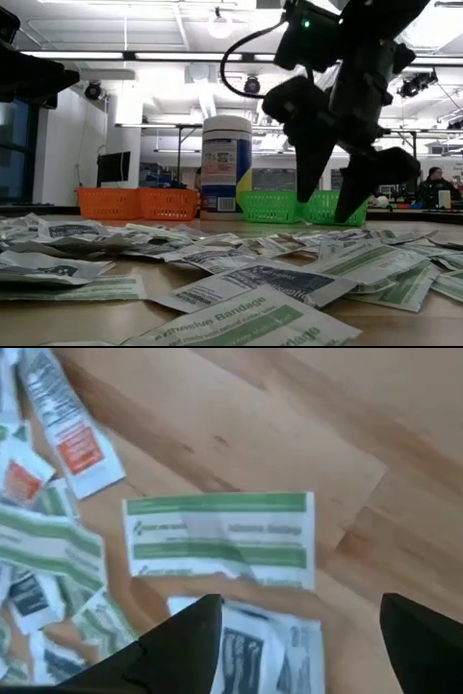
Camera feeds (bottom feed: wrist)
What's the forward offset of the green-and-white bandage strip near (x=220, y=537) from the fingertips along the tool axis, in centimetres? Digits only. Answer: 3.8
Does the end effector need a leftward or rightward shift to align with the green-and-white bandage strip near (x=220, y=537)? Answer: left
